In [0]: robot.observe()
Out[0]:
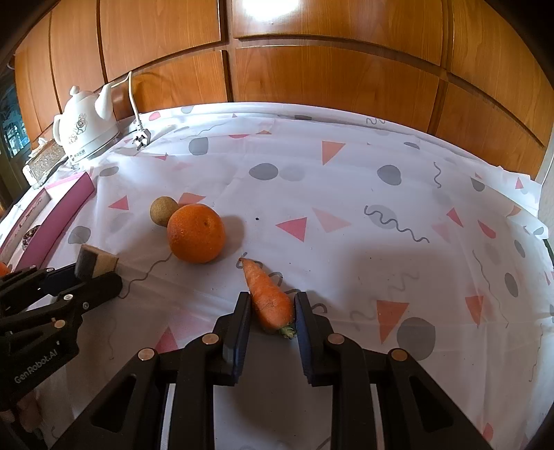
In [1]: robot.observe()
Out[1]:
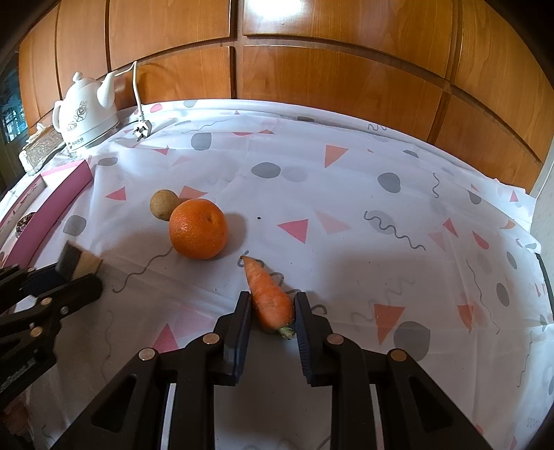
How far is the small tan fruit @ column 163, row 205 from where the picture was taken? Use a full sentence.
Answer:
Measured from the camera, the small tan fruit @ column 163, row 205 is 14.8 centimetres away.
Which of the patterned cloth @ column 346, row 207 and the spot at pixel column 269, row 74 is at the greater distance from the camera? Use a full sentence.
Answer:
Of the patterned cloth @ column 346, row 207 and the spot at pixel column 269, row 74, the one with the larger depth is the spot at pixel column 269, row 74.
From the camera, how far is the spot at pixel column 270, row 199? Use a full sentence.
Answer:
The camera sees the spot at pixel column 270, row 199 at a depth of 18.4 centimetres.
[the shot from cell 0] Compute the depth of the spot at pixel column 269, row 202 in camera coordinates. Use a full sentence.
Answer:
The depth of the spot at pixel column 269, row 202 is 18.1 centimetres.
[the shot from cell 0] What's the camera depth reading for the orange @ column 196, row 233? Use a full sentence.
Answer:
Along the camera's viewing axis, the orange @ column 196, row 233 is 12.3 centimetres out.
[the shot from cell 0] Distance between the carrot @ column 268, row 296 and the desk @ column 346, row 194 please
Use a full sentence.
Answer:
The distance of the carrot @ column 268, row 296 from the desk @ column 346, row 194 is about 12.8 centimetres.
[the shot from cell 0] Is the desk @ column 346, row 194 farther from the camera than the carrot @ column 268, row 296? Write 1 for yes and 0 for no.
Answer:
1
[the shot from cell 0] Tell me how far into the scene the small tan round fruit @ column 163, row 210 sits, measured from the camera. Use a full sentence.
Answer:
The distance between the camera and the small tan round fruit @ column 163, row 210 comes out to 15.2 centimetres.
